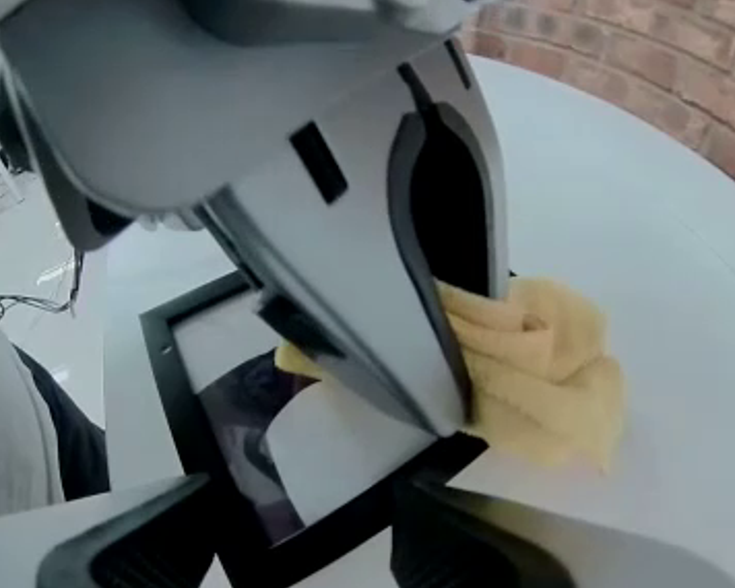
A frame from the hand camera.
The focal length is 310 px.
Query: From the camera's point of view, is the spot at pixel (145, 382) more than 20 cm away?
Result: No.
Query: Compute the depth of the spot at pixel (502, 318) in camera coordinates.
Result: 9.1 cm.
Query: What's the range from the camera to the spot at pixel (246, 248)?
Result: 5.2 cm.
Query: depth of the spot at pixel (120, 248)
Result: 20.3 cm.
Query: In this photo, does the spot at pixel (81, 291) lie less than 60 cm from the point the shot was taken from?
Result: No.
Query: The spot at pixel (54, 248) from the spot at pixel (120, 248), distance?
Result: 197.8 cm.
